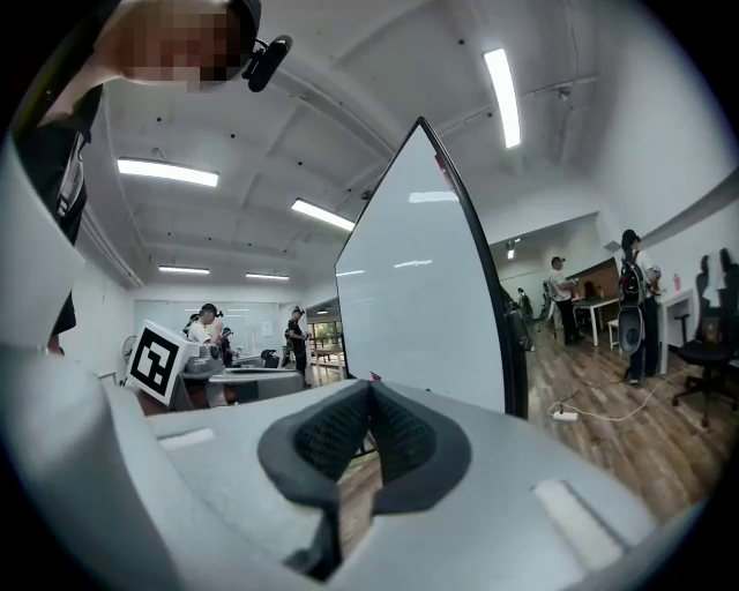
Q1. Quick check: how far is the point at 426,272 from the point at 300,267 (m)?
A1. Around 5.70 m.

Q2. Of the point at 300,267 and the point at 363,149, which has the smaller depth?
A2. The point at 363,149.

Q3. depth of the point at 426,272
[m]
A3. Around 0.46 m.

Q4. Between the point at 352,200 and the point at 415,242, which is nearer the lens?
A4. The point at 415,242.

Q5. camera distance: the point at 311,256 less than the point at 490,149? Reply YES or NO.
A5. NO.

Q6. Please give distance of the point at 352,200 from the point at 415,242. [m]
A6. Around 3.12 m.

